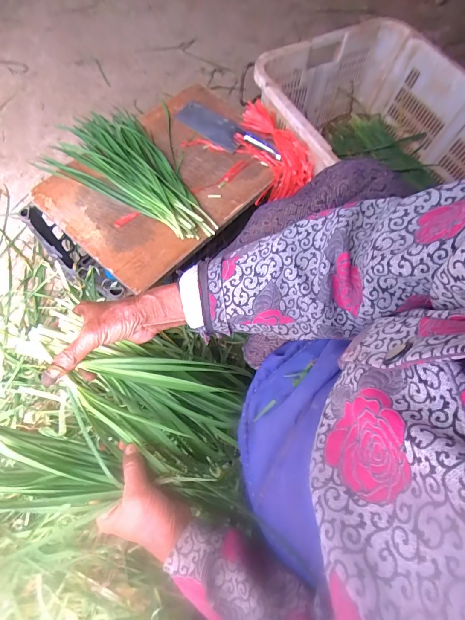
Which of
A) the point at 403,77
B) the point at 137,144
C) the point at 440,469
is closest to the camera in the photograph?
the point at 440,469

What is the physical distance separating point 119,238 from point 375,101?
3.044ft

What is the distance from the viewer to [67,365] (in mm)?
353

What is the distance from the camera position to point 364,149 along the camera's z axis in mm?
1072

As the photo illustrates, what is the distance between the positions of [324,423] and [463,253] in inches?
6.50

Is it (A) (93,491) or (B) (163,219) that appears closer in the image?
(A) (93,491)

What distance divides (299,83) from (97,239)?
0.77 metres

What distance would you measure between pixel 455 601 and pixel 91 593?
499 millimetres

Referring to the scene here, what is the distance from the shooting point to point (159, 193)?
26.87 inches

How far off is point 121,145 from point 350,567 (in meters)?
0.81

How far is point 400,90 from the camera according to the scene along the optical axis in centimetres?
97.2

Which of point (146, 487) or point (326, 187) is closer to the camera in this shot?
point (146, 487)

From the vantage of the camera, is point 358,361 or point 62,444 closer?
point 358,361

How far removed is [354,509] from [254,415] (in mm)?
195

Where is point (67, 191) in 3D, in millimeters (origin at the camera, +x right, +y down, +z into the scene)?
(-354, -253, 706)

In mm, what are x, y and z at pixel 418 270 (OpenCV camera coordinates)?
(147, -32, 261)

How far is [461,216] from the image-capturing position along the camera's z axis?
235 millimetres

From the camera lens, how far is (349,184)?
17.55 inches

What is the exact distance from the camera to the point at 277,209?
0.45 metres

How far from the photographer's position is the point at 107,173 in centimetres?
71.2

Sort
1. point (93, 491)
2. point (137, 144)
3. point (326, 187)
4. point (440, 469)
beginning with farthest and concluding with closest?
point (137, 144) → point (326, 187) → point (93, 491) → point (440, 469)

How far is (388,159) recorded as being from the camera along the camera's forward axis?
3.391 ft

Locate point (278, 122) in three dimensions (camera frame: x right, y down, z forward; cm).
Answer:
(11.5, -46.5, 81.7)
